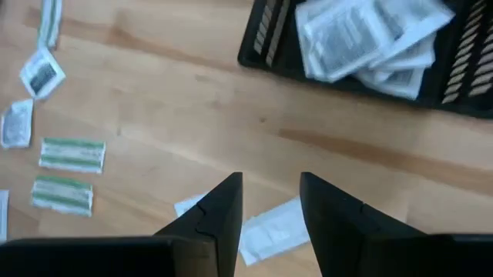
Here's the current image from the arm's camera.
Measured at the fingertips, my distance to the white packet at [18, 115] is 0.35 m.
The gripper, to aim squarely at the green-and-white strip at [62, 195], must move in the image down.
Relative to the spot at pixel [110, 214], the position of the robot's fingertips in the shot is higher.
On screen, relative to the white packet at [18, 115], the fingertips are lower.
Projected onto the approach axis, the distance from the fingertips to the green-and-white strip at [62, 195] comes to 0.13 m.
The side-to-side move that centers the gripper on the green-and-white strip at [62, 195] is 0.22 m to the left.
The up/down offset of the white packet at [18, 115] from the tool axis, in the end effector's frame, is 0.02 m down.
